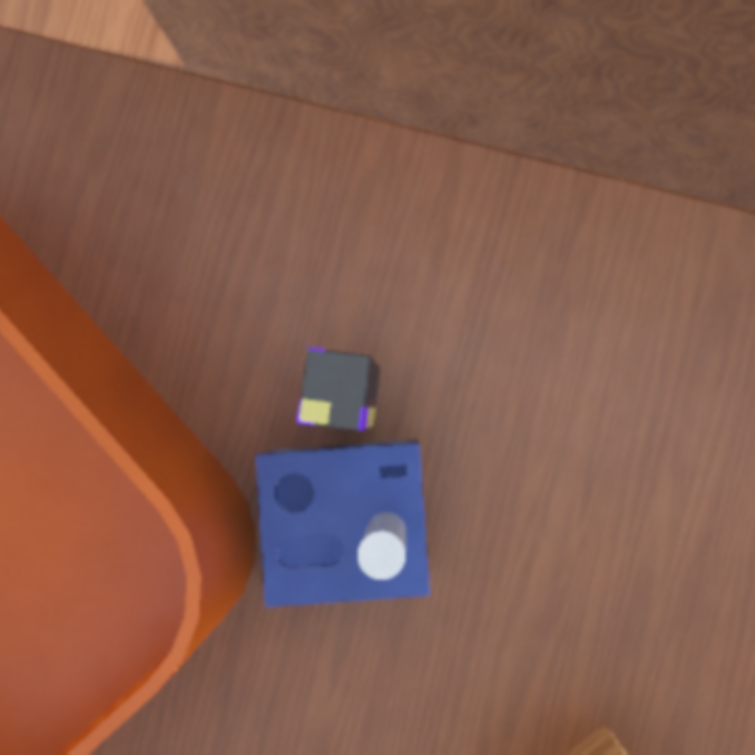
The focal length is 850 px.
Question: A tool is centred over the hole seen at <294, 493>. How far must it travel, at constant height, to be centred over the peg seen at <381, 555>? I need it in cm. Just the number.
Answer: 4.6

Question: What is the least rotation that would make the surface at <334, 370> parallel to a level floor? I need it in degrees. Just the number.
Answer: 0

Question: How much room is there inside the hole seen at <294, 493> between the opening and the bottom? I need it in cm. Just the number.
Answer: 0.8

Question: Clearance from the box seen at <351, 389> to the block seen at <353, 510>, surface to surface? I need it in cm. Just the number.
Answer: 0.9

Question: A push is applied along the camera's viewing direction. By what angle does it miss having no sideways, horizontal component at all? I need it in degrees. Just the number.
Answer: 3

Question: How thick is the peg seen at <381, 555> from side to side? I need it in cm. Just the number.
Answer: 1.8

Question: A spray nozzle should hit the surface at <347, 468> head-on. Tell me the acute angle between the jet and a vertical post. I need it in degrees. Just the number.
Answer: 0

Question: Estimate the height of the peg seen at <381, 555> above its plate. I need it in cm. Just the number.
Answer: 6.3

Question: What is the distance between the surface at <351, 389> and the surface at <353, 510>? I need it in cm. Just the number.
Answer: 7.9

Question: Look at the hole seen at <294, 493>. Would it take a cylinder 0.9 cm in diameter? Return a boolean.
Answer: True

